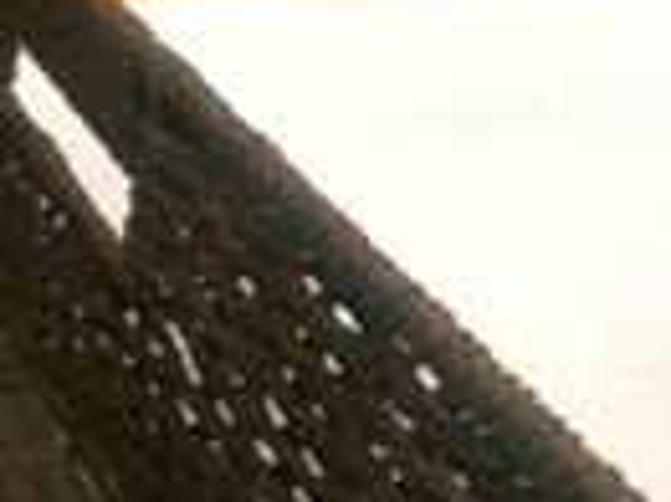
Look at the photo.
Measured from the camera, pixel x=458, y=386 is 0.156m away.
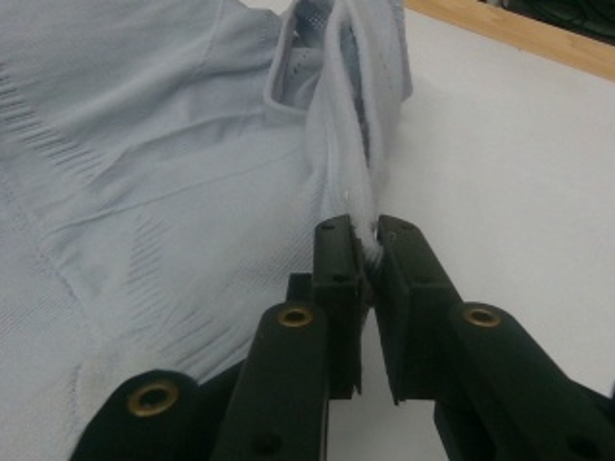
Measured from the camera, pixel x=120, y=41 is 0.237m away.
